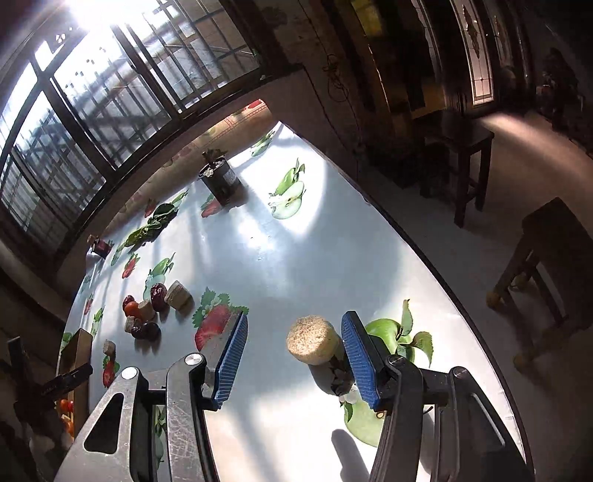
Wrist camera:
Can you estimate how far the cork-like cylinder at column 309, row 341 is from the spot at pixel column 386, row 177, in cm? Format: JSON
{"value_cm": 146.3}
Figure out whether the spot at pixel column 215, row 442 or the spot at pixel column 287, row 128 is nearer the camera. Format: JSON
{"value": "spot at pixel column 215, row 442"}
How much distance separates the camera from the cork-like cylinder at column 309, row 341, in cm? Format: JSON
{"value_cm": 14.1}
